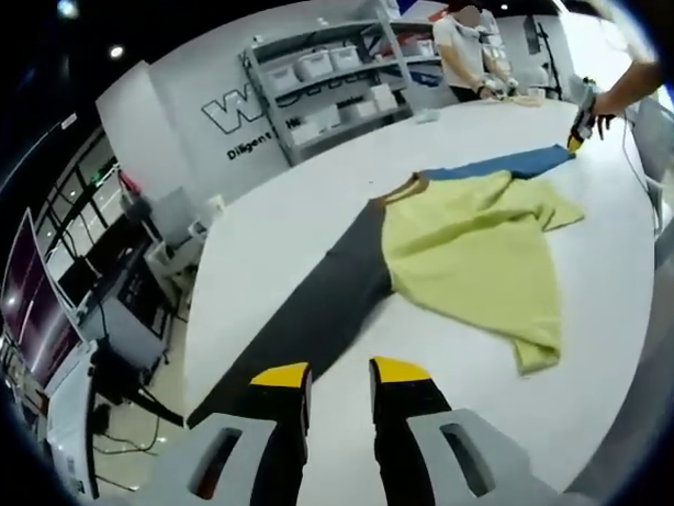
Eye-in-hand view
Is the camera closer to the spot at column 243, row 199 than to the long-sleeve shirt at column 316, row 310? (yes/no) no
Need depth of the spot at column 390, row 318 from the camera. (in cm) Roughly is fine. Approximately 23 centimetres.
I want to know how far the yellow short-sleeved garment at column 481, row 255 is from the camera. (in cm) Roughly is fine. The yellow short-sleeved garment at column 481, row 255 sits about 24 centimetres away.
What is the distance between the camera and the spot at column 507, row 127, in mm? Somewhere near 560 millimetres.
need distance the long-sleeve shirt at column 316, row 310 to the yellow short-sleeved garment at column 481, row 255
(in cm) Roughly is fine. It's about 21 centimetres.
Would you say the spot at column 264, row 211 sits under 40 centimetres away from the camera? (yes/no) no
